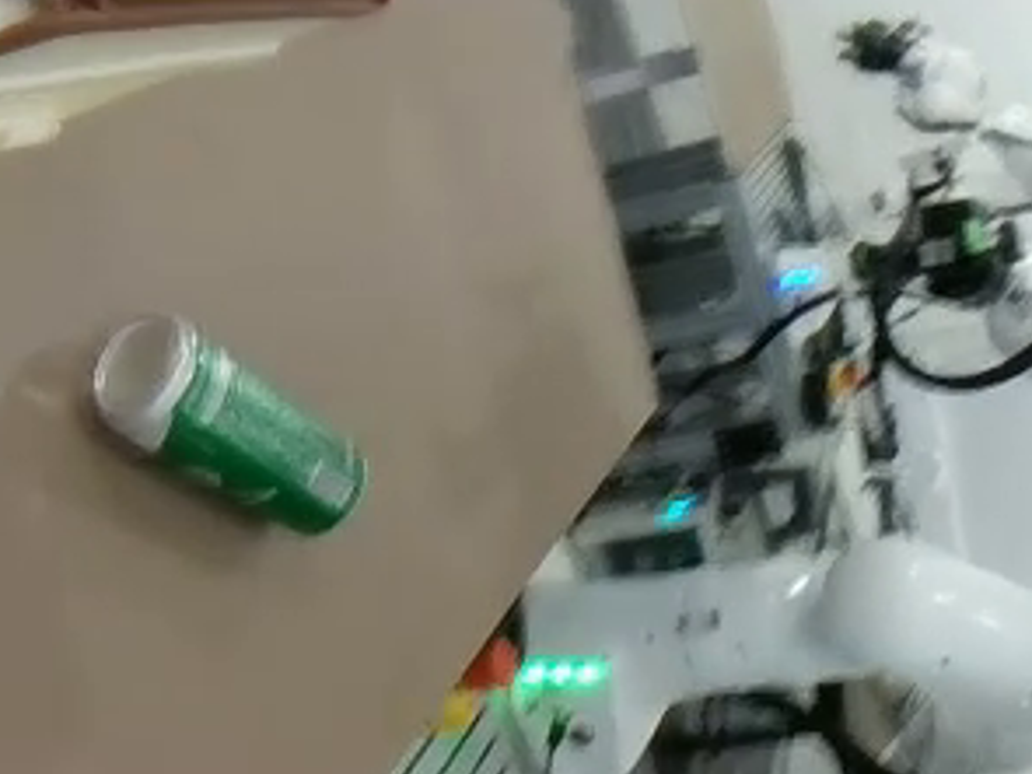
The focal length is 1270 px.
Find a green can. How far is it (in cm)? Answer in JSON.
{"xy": [173, 390], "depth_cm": 46.4}
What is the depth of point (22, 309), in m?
0.444
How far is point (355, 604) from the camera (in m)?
0.643
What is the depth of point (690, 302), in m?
2.875
